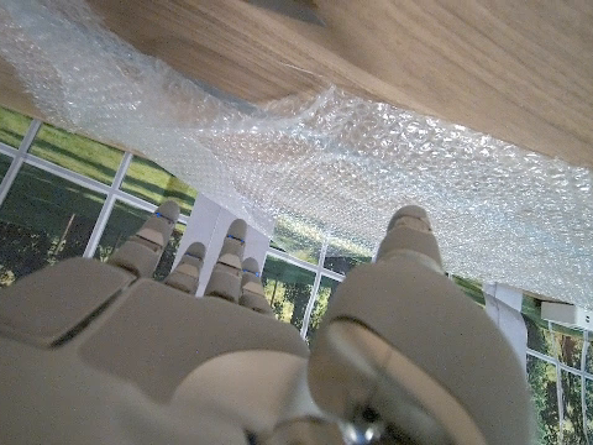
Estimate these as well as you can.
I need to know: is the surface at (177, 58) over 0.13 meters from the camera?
yep
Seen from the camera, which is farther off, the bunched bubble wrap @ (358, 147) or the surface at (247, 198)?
Farther: the surface at (247, 198)
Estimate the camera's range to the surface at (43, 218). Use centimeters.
Close to 36.2 centimeters.
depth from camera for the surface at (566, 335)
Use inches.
It's roughly 33.2 inches from the lens.
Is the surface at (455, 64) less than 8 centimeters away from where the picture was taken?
nope
